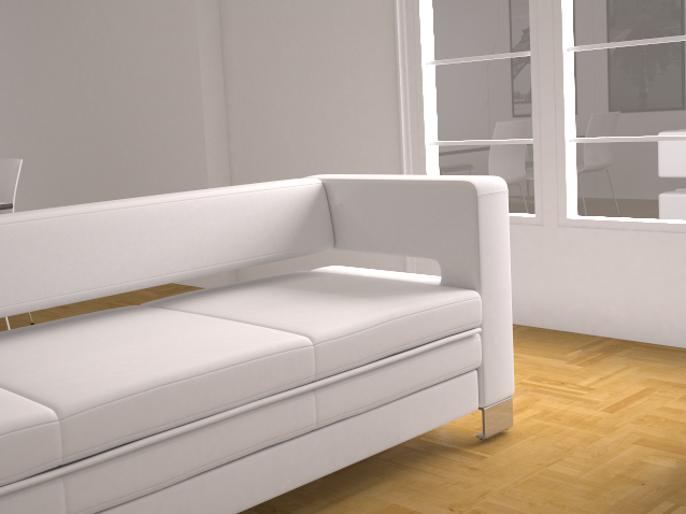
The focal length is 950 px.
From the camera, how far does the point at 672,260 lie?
13.7 feet

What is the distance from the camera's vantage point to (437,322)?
9.37 ft

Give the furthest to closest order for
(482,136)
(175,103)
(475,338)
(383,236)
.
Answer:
(175,103) → (482,136) → (383,236) → (475,338)

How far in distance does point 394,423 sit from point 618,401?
3.66 feet

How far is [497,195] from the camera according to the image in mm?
3059

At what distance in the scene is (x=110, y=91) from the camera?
21.4 feet

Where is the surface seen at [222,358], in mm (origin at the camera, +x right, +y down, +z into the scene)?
(-290, 244, 2281)

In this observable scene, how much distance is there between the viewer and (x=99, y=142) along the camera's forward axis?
6720 millimetres

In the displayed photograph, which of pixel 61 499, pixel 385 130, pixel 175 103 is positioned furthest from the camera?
pixel 175 103

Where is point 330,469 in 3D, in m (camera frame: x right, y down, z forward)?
(-0.03, 0.57, 2.59)

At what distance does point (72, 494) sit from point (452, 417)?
4.37 ft

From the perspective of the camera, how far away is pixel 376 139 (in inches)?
204

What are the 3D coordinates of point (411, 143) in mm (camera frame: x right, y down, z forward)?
(355, -594, 5011)

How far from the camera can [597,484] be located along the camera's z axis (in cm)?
278

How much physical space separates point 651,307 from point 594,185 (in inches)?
23.3

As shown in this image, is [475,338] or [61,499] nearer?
[61,499]

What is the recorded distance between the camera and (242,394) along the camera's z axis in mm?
2314

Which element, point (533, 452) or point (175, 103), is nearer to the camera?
point (533, 452)

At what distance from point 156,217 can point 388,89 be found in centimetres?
246

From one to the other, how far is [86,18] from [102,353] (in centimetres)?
484

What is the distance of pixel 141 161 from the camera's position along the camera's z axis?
252 inches

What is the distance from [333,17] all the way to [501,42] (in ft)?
3.52

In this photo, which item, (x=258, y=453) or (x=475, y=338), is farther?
(x=475, y=338)
